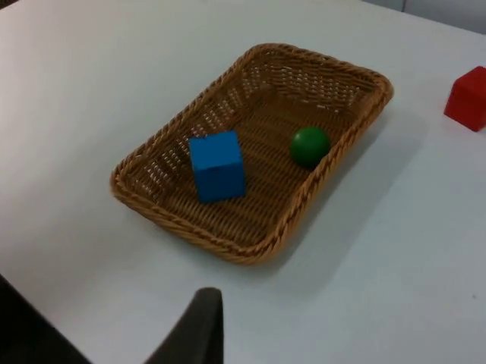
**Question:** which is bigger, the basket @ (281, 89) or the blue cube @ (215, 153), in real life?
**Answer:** basket

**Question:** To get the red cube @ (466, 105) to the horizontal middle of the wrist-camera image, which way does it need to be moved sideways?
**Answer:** left

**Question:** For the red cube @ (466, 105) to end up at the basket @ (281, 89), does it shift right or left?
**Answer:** left

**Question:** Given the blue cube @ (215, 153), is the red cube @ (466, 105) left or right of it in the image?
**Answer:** right

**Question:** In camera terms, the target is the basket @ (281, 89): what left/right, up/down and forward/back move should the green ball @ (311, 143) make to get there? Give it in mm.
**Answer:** left: 23, up: 85, forward: 115

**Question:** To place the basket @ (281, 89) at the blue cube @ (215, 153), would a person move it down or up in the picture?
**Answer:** down

